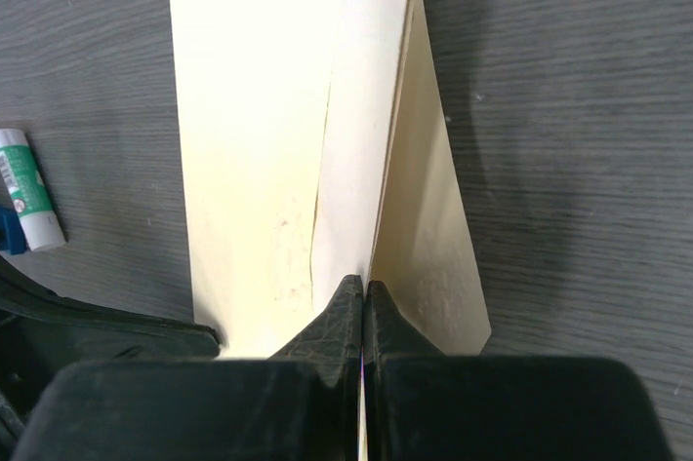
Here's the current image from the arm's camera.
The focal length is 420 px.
- Need to know how long the glue stick is before moving on. Round it.
- approximately 8 centimeters
- How far does the glue stick lie from the point of view of this shot? Round it.
- approximately 27 centimeters
